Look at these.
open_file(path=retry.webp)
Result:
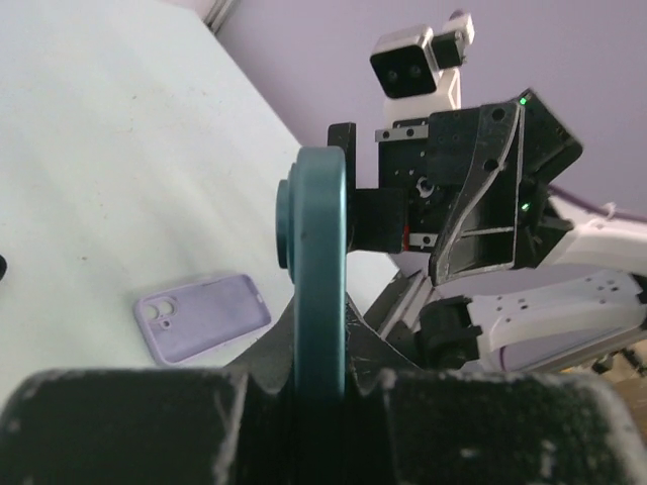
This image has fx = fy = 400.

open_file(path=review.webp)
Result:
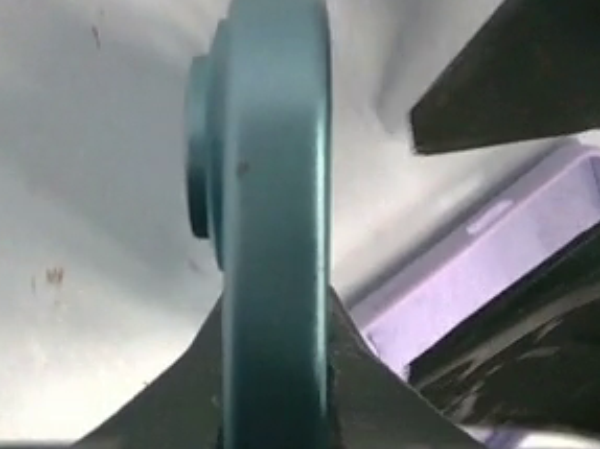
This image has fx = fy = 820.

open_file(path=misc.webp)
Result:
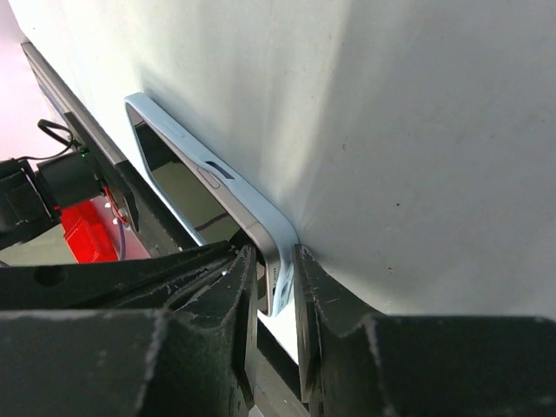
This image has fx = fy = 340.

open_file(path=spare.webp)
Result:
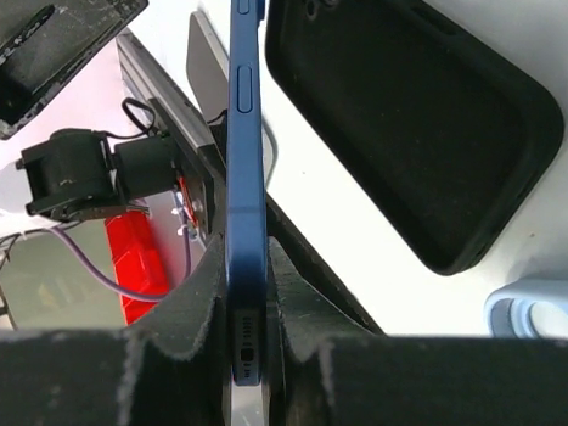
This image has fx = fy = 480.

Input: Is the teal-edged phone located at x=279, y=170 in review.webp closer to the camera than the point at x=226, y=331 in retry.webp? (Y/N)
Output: Y
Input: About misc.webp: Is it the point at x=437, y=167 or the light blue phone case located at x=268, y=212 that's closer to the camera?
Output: The point at x=437, y=167
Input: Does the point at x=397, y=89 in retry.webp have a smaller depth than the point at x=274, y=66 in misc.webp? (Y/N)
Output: N
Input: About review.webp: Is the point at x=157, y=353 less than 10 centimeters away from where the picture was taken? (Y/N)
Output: N
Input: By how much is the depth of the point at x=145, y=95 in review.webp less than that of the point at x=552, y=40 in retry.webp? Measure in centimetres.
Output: 43.3 centimeters
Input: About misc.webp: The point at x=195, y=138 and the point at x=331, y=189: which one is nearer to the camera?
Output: The point at x=331, y=189
